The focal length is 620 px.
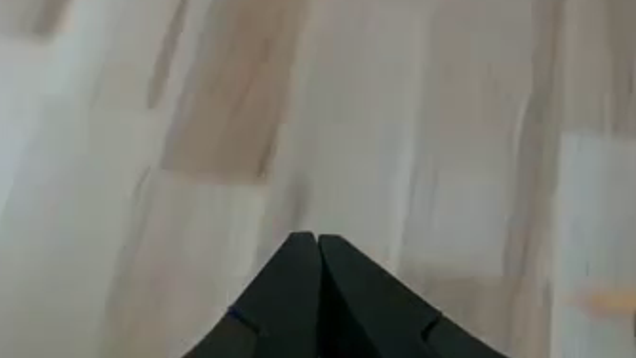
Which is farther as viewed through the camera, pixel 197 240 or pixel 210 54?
pixel 210 54

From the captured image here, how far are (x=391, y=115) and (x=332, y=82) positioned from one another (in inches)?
0.91

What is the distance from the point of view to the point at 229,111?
210 millimetres

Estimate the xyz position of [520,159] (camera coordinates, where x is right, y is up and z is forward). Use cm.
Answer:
(6.3, 0.6, 19.9)

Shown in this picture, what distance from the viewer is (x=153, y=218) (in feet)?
0.655

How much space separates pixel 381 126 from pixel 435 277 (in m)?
0.051

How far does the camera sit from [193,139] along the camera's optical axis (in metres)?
0.208

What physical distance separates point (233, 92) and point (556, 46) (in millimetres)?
109

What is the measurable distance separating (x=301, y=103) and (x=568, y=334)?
107 millimetres

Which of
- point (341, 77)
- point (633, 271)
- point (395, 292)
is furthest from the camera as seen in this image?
point (341, 77)

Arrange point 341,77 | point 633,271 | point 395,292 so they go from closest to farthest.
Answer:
point 395,292
point 633,271
point 341,77

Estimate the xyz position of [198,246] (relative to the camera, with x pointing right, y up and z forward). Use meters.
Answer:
(-0.038, -0.022, 0.196)

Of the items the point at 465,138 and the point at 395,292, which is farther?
the point at 465,138

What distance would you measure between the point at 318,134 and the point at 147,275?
0.072 m

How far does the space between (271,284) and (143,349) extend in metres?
0.119

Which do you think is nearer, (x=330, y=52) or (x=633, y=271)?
(x=633, y=271)

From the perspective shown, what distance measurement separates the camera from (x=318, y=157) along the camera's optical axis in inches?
7.99

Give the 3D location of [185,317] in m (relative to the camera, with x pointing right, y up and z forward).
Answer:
(-0.041, -0.043, 0.189)

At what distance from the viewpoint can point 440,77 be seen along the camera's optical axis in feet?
0.687

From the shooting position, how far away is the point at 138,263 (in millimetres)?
195

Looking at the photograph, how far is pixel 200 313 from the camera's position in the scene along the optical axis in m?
0.189

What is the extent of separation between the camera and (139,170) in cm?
20.5

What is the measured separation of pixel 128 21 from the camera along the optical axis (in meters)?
0.225
